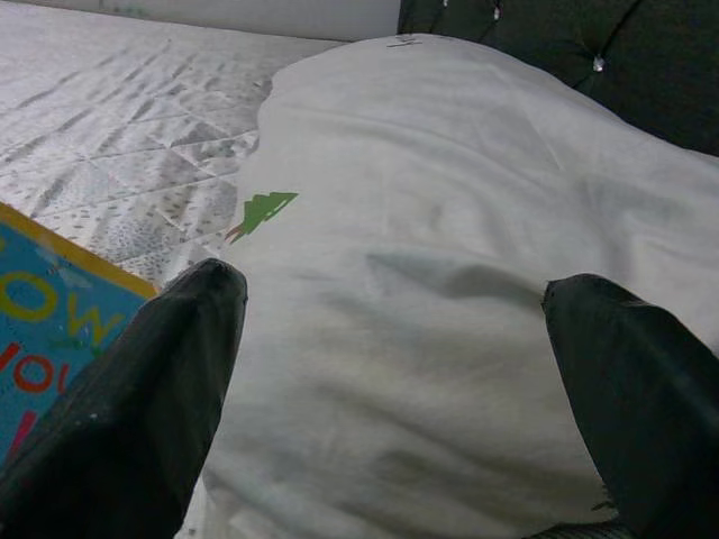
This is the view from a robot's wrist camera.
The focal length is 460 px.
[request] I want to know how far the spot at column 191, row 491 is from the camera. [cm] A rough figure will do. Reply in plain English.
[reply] 7 cm, roughly.
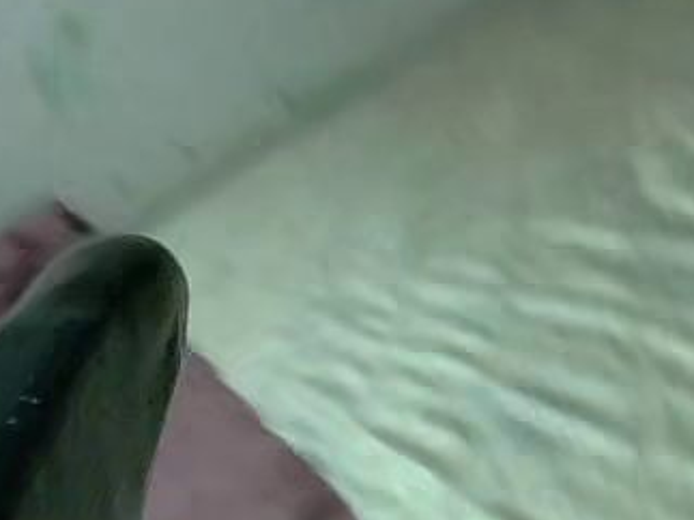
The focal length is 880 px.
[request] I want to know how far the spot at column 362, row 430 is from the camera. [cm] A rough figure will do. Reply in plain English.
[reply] 55 cm, roughly.
